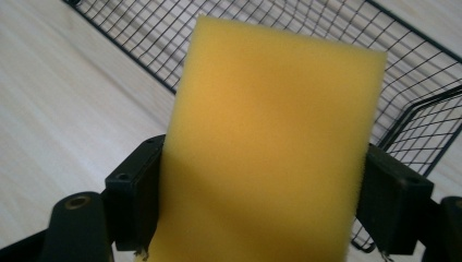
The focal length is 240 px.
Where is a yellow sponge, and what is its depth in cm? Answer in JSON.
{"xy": [265, 147], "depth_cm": 7.7}
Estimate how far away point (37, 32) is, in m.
0.27
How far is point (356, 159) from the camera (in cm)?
7.7
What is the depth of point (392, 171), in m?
0.07
